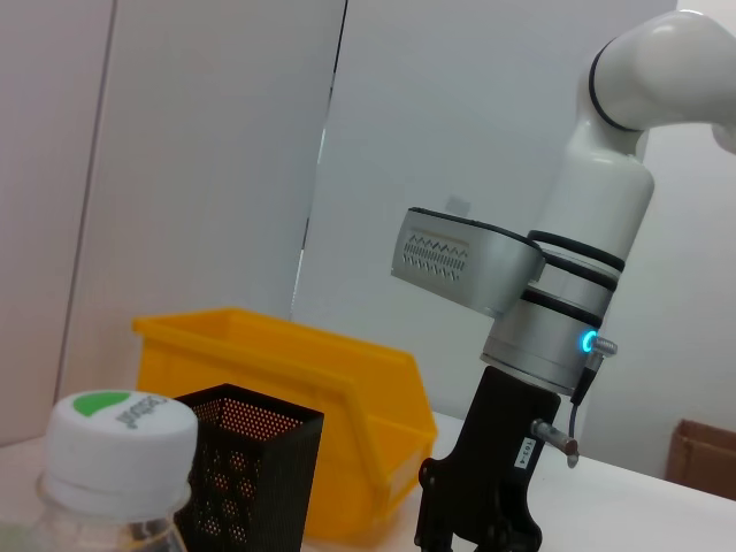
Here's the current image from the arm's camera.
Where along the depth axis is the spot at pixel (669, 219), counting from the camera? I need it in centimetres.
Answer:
The depth is 259.7 cm.
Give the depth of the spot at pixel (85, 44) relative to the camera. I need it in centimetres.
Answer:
53.5 cm or so.
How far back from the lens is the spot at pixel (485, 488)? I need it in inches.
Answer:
About 15.8 in from the camera.
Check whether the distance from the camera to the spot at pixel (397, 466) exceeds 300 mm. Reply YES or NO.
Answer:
YES.
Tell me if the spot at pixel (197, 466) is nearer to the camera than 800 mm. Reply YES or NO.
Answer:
YES.
